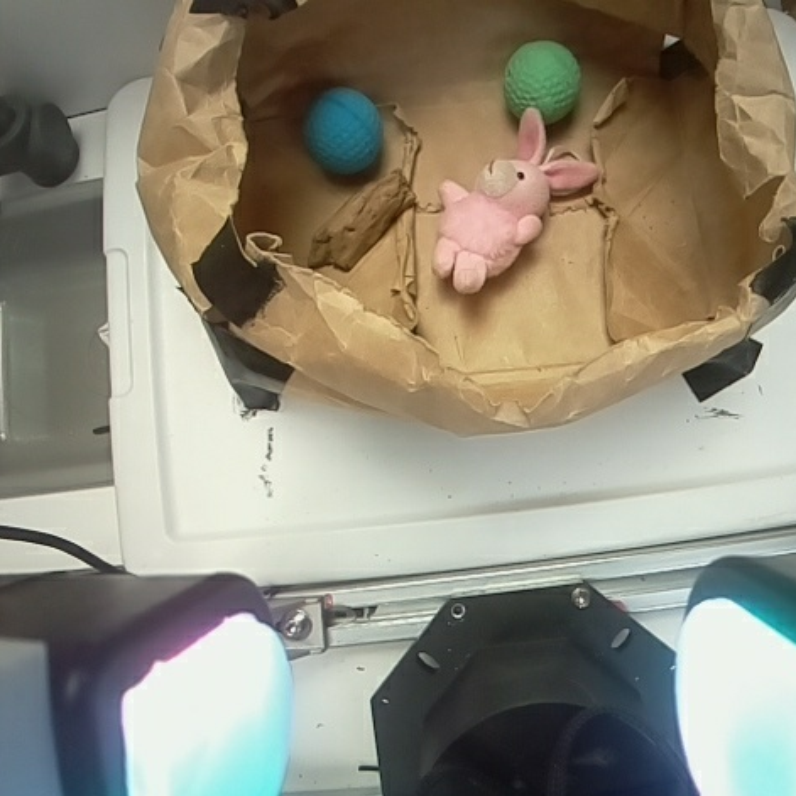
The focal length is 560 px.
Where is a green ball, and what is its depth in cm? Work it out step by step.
Pixel: (543, 76)
Edge pixels: (506, 77), (580, 85)
Span in the image = √((580 − 506)² + (85 − 77)²) = 74 px
Actual span ≈ 3.7 cm
Distance = focal length × actual span / span in the image = 560 × 3.7 / 74 = 28.0 cm
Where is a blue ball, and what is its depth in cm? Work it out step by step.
Pixel: (343, 127)
Edge pixels: (343, 88), (343, 174)
Span in the image = 174 − 88 = 86 px
Actual span ≈ 4.0 cm
Distance = focal length × actual span / span in the image = 560 × 4.0 / 86 = 26.0 cm
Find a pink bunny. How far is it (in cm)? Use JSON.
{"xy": [487, 223], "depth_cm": 26.6}
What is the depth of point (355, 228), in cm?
28.3
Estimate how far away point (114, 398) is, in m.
0.291
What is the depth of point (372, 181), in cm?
29.5
